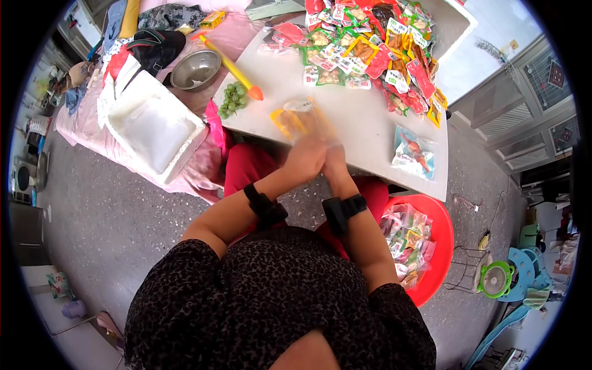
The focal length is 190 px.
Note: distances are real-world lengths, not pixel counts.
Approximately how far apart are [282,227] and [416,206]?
2.773 feet

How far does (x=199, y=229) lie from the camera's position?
11.30 inches

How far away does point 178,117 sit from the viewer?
0.431 metres

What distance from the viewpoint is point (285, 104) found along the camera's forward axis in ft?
1.510

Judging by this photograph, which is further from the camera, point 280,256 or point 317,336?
point 280,256

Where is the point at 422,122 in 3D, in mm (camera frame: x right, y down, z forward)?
(425, -213, 510)

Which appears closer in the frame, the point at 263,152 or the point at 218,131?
the point at 218,131

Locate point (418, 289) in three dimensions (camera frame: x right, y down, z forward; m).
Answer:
(0.693, 0.589, 0.782)

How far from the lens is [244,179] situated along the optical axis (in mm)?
483

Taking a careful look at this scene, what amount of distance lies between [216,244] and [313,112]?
0.370 metres

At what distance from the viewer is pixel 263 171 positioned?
55.7cm

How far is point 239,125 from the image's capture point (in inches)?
18.42

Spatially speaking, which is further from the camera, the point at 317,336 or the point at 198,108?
the point at 198,108

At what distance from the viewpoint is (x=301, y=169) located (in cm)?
36.1

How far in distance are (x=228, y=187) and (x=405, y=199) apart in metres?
0.838

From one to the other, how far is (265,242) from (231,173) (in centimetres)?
27.6

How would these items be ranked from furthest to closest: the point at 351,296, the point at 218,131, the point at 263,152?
the point at 263,152
the point at 218,131
the point at 351,296

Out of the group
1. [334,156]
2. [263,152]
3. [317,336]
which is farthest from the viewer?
[263,152]

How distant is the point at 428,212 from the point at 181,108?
128.6 cm

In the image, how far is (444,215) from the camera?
0.824 metres

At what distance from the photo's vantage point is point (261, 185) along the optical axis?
1.164 feet

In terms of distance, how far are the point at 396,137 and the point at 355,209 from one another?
28.0cm

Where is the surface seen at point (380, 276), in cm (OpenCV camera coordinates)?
(14.7, 16.0, 28.0)
